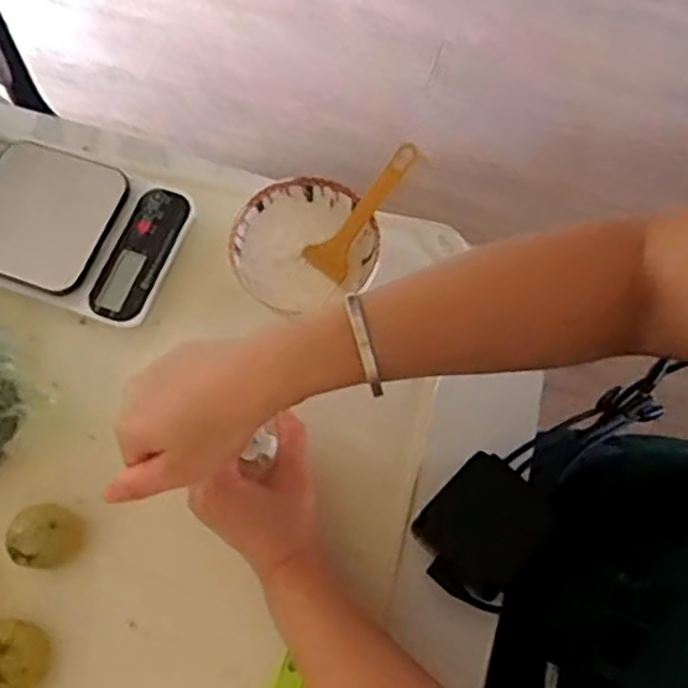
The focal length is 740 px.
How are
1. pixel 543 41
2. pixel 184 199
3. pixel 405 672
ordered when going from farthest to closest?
pixel 543 41
pixel 184 199
pixel 405 672

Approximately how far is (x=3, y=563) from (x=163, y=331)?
21.0 centimetres

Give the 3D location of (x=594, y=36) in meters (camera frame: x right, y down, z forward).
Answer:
(0.532, -0.652, 1.562)

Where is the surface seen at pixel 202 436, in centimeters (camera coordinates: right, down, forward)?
(-7.6, 5.0, 39.6)

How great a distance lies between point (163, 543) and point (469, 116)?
1264 mm

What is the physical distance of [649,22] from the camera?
1.580 meters

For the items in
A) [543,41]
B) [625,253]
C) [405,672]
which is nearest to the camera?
[625,253]

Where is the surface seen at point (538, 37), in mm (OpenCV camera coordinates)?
(410, -645, 1550)

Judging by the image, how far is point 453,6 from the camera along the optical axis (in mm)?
1553

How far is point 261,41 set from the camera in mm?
1574

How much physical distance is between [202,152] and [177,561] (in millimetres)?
1137

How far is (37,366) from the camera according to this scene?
1.968ft

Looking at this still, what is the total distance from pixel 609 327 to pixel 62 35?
1.746 metres

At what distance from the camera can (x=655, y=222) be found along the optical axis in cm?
37.9

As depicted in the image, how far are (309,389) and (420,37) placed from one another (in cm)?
140.4

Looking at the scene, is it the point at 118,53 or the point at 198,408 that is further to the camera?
the point at 118,53

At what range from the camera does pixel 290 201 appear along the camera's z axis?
596mm

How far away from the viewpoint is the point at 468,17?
60.79 inches

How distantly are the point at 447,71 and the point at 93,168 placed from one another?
1.120 meters

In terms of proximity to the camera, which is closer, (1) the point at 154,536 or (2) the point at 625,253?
(2) the point at 625,253

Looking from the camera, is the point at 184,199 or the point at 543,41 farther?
the point at 543,41

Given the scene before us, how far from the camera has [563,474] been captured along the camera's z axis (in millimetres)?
543

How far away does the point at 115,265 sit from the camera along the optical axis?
60.9 centimetres
